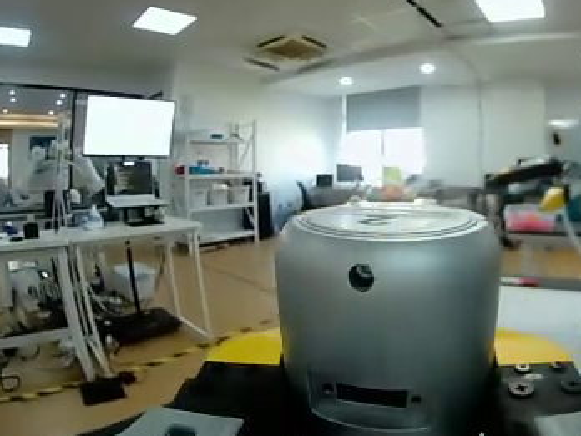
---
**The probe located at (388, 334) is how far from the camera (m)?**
0.07 m

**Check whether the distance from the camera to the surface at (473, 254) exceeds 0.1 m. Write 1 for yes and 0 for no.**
0

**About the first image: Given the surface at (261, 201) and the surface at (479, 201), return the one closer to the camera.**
the surface at (479, 201)

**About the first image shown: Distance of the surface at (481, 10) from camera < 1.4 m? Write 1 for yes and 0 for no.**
0

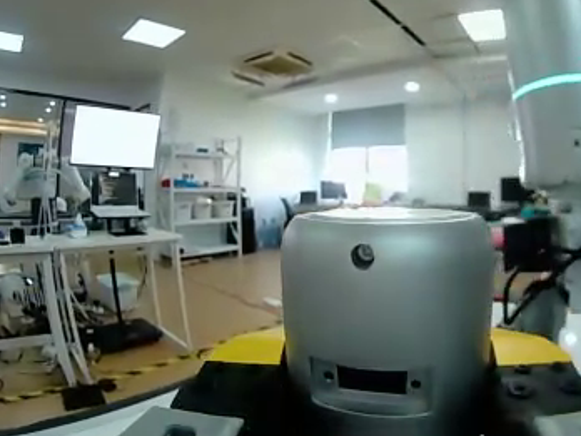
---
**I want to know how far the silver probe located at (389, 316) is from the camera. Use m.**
0.07 m

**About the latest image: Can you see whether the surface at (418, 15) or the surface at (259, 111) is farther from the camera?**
the surface at (259, 111)

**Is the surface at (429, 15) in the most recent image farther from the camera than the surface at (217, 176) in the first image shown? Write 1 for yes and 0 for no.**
0

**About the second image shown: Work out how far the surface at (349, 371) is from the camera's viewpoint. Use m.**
0.07 m

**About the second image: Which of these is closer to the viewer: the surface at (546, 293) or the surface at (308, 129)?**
the surface at (546, 293)

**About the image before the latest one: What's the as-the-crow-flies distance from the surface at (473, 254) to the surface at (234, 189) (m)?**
5.12 m

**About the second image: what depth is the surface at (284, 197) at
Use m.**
6.04 m

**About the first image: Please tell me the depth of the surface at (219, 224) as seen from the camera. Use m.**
5.14 m

